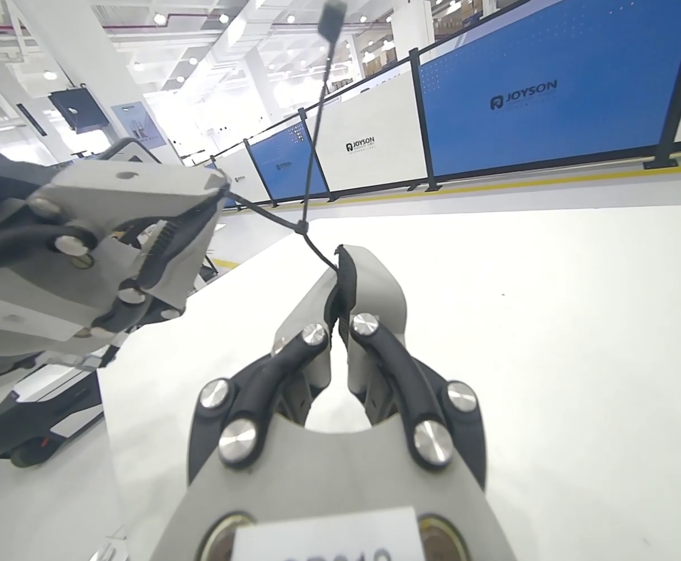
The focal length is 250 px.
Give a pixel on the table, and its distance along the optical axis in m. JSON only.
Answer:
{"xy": [543, 322], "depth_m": 0.229}

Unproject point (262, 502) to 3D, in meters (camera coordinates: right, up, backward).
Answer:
(-0.015, -0.043, -0.053)

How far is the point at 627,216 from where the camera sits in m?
0.294

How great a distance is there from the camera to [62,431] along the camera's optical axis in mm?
1393

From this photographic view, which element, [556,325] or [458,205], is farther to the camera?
[458,205]

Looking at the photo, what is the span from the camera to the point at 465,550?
0.156 ft

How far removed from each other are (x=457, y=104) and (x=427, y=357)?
1.969m

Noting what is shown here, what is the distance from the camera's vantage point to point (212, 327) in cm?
42.3

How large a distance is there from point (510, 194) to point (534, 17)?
898 millimetres

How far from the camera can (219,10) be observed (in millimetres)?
3733

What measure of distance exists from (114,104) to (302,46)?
3367mm

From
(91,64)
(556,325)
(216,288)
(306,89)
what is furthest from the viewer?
(306,89)

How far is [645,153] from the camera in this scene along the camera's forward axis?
3.932 feet

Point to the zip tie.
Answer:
[312,152]

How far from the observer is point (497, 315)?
0.253 meters

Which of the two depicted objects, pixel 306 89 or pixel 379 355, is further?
pixel 306 89

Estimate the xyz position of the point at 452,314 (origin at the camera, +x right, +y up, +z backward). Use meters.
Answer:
(0.126, -0.037, -0.276)

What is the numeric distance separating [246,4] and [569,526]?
566.4 centimetres

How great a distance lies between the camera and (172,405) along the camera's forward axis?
321mm
